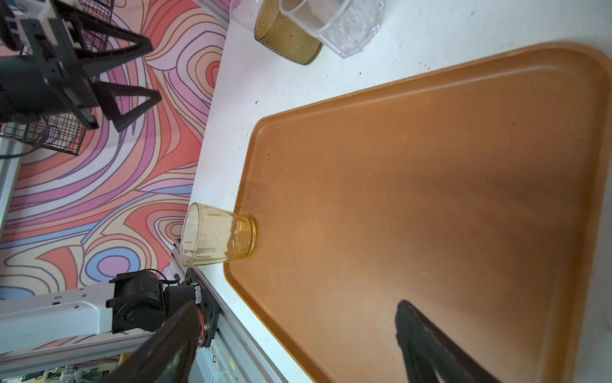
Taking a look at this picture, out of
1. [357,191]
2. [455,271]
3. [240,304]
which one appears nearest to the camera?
[455,271]

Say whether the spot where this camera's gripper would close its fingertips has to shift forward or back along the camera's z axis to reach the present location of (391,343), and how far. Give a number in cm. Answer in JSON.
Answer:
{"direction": "forward", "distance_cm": 7.2}

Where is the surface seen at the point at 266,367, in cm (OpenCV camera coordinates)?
(-3.4, 20.8, 27.0)

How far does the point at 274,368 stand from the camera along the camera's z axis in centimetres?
25.9

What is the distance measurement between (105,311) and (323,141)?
0.415m

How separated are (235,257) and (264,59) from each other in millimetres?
372

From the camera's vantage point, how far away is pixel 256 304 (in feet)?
0.992

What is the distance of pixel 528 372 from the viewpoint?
0.376 feet

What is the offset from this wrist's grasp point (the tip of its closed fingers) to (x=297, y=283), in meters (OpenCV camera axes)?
(0.006, 0.052, 0.157)

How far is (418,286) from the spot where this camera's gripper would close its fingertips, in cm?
11.6

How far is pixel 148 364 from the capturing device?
0.064 m

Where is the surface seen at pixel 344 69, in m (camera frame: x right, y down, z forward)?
(0.063, -0.141, 0.266)

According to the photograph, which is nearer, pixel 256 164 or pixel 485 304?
pixel 485 304

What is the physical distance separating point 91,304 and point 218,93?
543mm

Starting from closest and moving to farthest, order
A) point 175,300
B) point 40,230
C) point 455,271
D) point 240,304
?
point 455,271 < point 240,304 < point 175,300 < point 40,230

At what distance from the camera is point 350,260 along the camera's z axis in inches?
8.10

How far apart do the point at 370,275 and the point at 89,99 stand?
341mm

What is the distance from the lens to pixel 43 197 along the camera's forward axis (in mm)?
518

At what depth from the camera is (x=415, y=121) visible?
0.603 ft

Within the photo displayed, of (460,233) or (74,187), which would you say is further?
(74,187)

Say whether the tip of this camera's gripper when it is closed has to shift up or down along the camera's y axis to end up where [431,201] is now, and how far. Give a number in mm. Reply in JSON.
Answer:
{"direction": "up", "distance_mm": 42}

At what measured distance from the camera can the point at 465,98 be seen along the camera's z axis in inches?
6.27

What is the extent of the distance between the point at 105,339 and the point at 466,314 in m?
0.873

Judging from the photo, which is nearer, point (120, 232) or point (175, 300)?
point (175, 300)

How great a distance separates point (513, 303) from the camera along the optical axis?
0.123 m

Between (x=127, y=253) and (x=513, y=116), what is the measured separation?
82.9 centimetres

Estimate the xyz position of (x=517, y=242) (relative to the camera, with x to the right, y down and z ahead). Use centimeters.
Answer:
(13.2, 2.8, 12.6)
